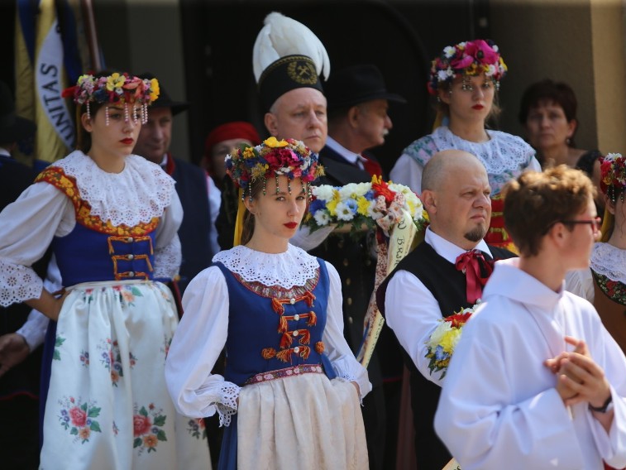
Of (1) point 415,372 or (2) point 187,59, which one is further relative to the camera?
(2) point 187,59

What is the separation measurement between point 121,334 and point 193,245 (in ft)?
8.80

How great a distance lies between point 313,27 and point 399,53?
0.61 m

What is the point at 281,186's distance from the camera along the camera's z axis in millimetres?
8656

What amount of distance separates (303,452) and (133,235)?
7.11ft

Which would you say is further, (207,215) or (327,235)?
(207,215)

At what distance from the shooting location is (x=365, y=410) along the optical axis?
10.7m

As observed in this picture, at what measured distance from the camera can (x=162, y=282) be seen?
34.4ft

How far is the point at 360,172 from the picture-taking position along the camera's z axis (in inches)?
459

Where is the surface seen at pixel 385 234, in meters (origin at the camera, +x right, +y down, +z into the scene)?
(0.33, 0.00, 10.01)

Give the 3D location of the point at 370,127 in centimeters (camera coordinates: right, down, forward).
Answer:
(32, -61, 1231)

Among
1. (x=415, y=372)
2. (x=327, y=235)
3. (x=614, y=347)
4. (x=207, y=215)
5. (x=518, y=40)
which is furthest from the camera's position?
(x=518, y=40)

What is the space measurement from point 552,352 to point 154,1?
31.8ft

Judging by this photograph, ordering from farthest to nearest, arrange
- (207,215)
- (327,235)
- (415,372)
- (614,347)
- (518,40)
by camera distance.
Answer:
(518,40), (207,215), (327,235), (415,372), (614,347)

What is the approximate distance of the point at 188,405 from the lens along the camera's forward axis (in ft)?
26.5

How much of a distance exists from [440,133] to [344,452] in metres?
3.71

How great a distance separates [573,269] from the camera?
6.63 metres

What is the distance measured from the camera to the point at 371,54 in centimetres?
1472

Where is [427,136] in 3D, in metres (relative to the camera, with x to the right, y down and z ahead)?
(0.62, -0.53, 11.83)

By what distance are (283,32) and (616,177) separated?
2422mm

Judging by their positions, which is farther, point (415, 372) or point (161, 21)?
point (161, 21)

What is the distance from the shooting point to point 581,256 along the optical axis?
21.3 feet

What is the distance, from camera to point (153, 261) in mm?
10362
